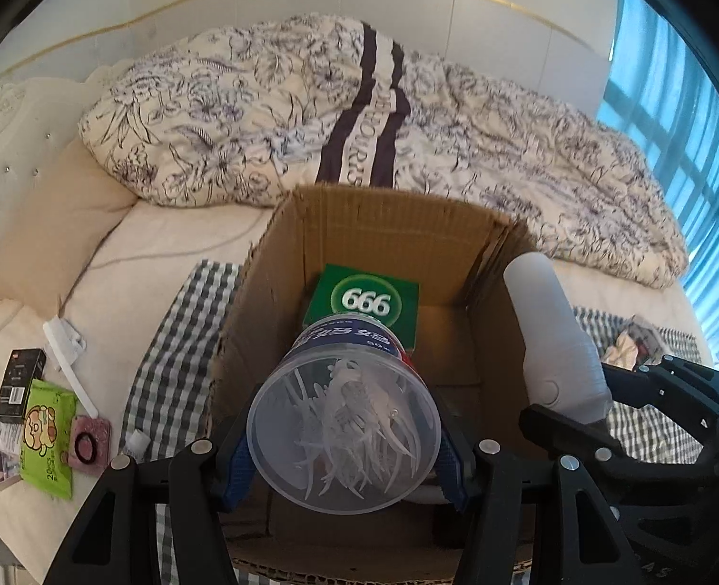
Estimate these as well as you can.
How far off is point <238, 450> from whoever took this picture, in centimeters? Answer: It's roughly 7 centimeters from the lens.
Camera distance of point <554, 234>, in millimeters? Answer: It's 413 millimeters away.
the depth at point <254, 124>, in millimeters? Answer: 497 millimeters, roughly.
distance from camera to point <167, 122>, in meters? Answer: Roughly 0.40 meters.
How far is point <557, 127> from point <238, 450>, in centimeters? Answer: I get 89 centimeters.
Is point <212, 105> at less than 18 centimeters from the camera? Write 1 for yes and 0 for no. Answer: 0
